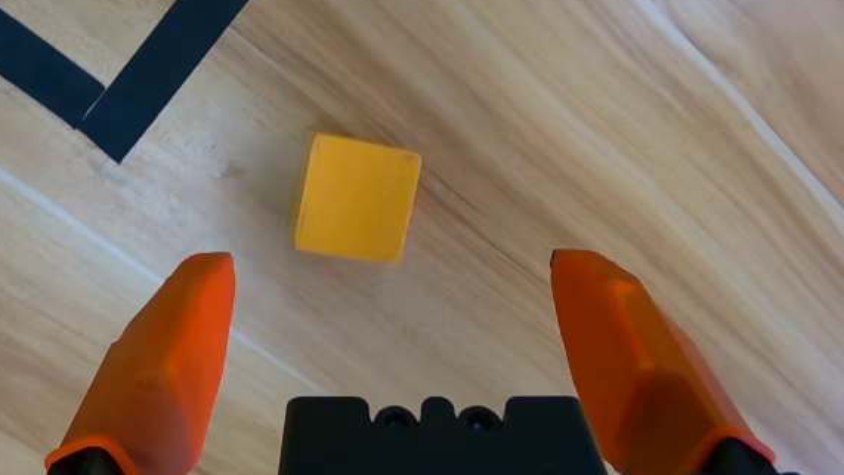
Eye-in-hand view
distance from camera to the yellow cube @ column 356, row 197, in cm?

20.0 cm

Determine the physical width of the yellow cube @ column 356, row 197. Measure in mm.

39 mm

